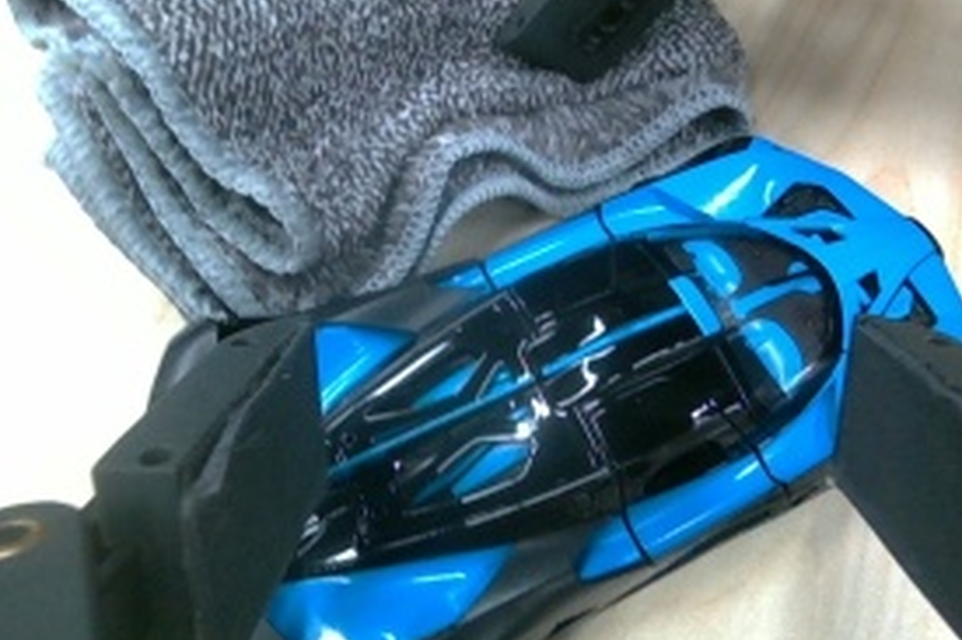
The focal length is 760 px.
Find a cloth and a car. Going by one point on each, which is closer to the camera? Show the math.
Cloth: pixel (292, 110), depth ≈ 14.3 cm
Car: pixel (582, 389), depth ≈ 12.1 cm
Comparison: 12.1 < 14.3
Closer to the camera: car
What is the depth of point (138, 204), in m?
0.15
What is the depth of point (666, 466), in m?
0.12
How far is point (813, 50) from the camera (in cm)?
20.2
